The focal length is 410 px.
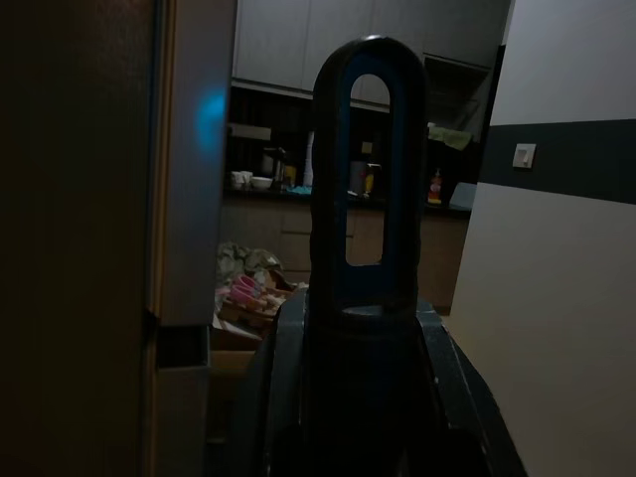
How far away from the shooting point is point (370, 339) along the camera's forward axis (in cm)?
7.6

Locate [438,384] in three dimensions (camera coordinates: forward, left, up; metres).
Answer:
(0.071, -0.021, -0.026)

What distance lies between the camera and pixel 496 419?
67 millimetres

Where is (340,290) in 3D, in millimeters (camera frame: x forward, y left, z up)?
(78, -3, -10)

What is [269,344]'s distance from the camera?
0.259 ft

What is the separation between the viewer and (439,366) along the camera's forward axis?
0.245 feet

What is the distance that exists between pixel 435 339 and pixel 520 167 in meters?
1.328

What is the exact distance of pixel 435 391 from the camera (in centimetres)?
7.1

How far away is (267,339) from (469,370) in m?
0.039

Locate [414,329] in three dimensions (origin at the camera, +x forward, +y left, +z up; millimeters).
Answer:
(81, -18, -18)

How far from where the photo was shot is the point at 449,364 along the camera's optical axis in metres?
0.076

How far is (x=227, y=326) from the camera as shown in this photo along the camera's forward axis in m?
1.258

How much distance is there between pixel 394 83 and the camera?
7.6 cm

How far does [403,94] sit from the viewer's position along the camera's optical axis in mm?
76
